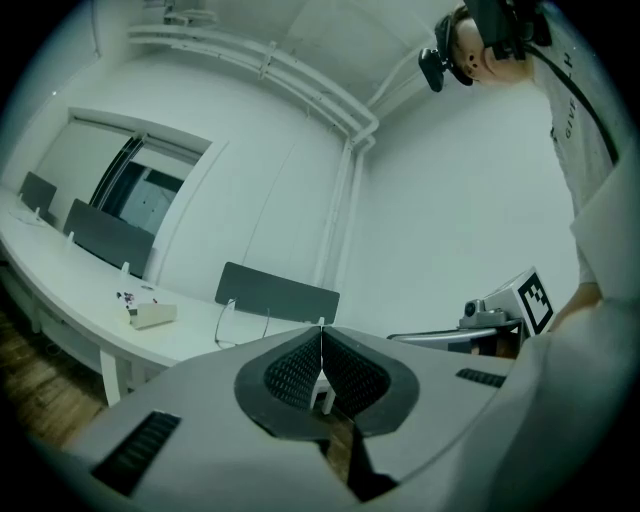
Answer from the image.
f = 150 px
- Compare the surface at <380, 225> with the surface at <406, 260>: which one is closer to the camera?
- Pretty sure it's the surface at <406, 260>.
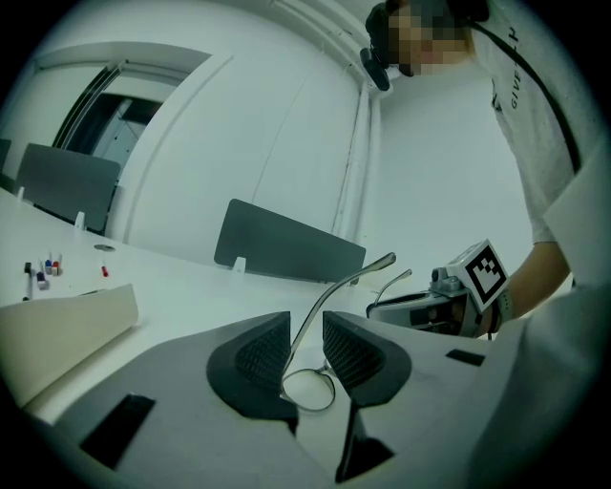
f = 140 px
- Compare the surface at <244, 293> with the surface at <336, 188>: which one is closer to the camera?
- Pretty sure it's the surface at <244, 293>.
